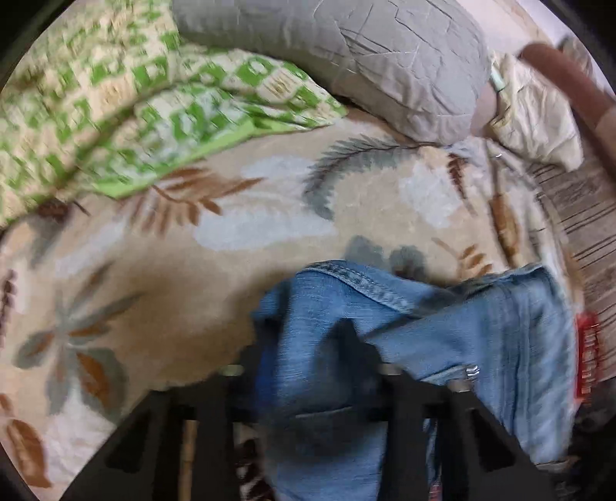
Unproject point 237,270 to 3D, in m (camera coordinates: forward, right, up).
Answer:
(0.175, -0.052, -0.004)

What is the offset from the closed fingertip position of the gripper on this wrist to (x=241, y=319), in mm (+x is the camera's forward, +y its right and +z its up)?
(29, -45, -4)

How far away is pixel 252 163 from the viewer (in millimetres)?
227

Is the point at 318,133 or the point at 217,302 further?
the point at 318,133

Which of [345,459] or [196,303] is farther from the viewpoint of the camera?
[196,303]

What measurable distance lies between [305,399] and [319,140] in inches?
10.71

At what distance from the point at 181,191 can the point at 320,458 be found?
0.229 m

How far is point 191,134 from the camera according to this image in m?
0.203

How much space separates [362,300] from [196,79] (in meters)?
0.303

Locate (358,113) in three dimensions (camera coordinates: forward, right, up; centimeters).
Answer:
(30.8, 8.1, 23.4)

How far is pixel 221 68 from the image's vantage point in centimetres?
20.3

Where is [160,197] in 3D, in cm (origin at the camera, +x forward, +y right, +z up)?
(18.7, -13.7, 6.3)

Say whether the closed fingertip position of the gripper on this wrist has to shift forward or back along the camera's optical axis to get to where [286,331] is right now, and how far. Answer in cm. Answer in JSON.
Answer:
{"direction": "back", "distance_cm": 2.2}

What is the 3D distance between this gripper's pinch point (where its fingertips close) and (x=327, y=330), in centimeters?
2.0

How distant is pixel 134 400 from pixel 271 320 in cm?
12.5

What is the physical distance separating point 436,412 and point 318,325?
0.069 m

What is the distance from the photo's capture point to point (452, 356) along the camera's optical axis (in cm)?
10.1

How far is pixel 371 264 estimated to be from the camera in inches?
7.86

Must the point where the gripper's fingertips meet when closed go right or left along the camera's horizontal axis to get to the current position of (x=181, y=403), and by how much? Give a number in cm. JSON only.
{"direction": "left", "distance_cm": 4.2}

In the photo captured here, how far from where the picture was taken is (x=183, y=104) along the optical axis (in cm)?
18.8

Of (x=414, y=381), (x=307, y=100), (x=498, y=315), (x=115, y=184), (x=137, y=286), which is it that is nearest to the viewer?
(x=414, y=381)

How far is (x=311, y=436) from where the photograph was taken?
0.278ft

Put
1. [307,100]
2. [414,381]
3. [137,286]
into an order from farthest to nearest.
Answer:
[307,100] > [137,286] > [414,381]

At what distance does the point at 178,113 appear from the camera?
18.5 cm

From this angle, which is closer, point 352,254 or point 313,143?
point 352,254

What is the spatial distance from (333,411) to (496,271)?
0.900ft

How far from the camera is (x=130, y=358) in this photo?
127 mm
